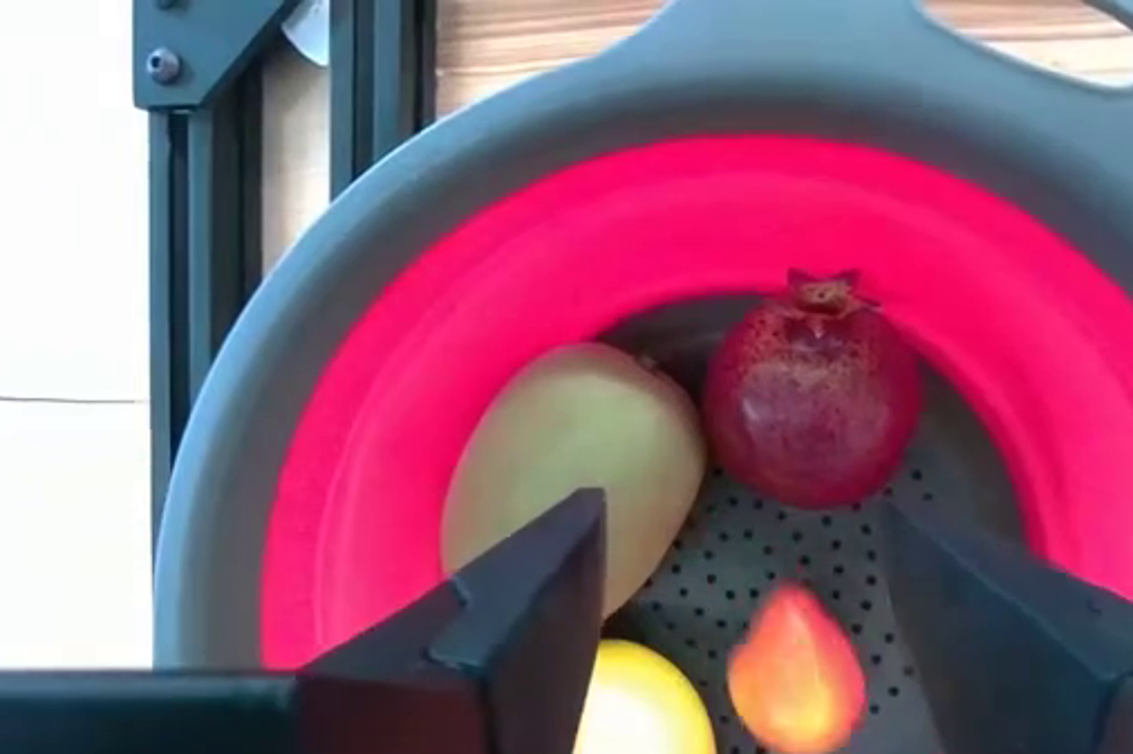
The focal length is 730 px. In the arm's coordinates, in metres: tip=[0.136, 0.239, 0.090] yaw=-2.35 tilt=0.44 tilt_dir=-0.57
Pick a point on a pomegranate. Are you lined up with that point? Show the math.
Pomegranate: at (811, 408)
Going straight down, the gripper lands at: (748, 505)
Gap right in the picture ≈ 0.013 m
Gap up in the picture ≈ 0.023 m
Picture right, in the arm's axes = (cos(yaw), sin(yaw)) = (cos(-2.35), sin(-2.35)) = (-0.703, -0.711)
Picture up, in the arm's axes = (-sin(yaw), cos(yaw)) = (0.711, -0.703)
Move = gap right × picture right + gap up × picture up = 0.013 × (-0.703, -0.711) + 0.023 × (0.711, -0.703) = (0.007, -0.025) m
Goal = tip + move = (0.136, 0.239) + (0.007, -0.025) = (0.143, 0.214) m
Length of the move = √(0.007² + (-0.025)²) = 0.026 m
Lined up (within 0.02 m)? 0.026 ≥ 0.02, so no
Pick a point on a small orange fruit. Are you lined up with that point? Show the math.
Small orange fruit: at (796, 670)
Going straight down, the gripper lands at: (748, 505)
Gap right in the picture ≈ 0.010 m
Gap up in the picture ≈ -0.038 m
Picture right, in the arm's axes = (cos(yaw), sin(yaw)) = (cos(-2.35), sin(-2.35)) = (-0.703, -0.711)
Picture up, in the arm's axes = (-sin(yaw), cos(yaw)) = (0.711, -0.703)
Move = gap right × picture right + gap up × picture up = 0.010 × (-0.703, -0.711) + (-0.038) × (0.711, -0.703) = (-0.034, 0.020) m
Goal = tip + move = (0.136, 0.239) + (-0.034, 0.020) = (0.102, 0.259) m
Length of the move = √((-0.034)² + 0.020²) = 0.039 m
Lined up (within 0.02 m)? 0.039 ≥ 0.02, so no
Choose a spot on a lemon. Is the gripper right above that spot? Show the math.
Lemon: at (628, 726)
Going straight down, the gripper lands at: (748, 505)
Gap right in the picture ≈ -0.027 m
Gap up in the picture ≈ -0.048 m
Picture right, in the arm's axes = (cos(yaw), sin(yaw)) = (cos(-2.35), sin(-2.35)) = (-0.703, -0.711)
Picture up, in the arm's axes = (-sin(yaw), cos(yaw)) = (0.711, -0.703)
Move = gap right × picture right + gap up × picture up = -0.027 × (-0.703, -0.711) + (-0.048) × (0.711, -0.703) = (-0.015, 0.053) m
Goal = tip + move = (0.136, 0.239) + (-0.015, 0.053) = (0.121, 0.292) m
Length of the move = √((-0.015)² + 0.053²) = 0.055 m
Lined up (within 0.02 m)? 0.055 ≥ 0.02, so no
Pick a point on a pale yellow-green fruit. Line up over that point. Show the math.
Pale yellow-green fruit: at (572, 457)
Going straight down, the gripper lands at: (748, 505)
Gap right in the picture ≈ -0.037 m
Gap up in the picture ≈ 0.012 m
Picture right, in the arm's axes = (cos(yaw), sin(yaw)) = (cos(-2.35), sin(-2.35)) = (-0.703, -0.711)
Picture up, in the arm's axes = (-sin(yaw), cos(yaw)) = (0.711, -0.703)
Move = gap right × picture right + gap up × picture up = -0.037 × (-0.703, -0.711) + 0.012 × (0.711, -0.703) = (0.035, 0.018) m
Goal = tip + move = (0.136, 0.239) + (0.035, 0.018) = (0.171, 0.257) m
Length of the move = √(0.035² + 0.018²) = 0.039 m
Lined up to begin with (within 0.02 m)? 0.039 ≥ 0.02, so no
